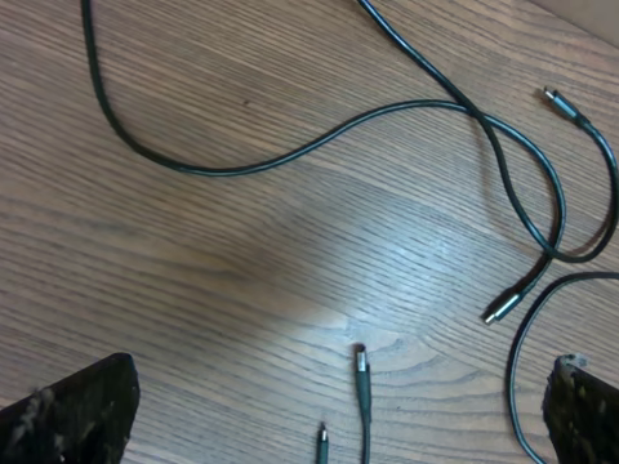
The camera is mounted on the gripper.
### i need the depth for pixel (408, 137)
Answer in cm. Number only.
27.9

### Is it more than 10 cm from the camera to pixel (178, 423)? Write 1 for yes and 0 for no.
1

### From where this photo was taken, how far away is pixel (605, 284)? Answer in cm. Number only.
28.4

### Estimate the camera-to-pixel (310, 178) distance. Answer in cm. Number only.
27.6

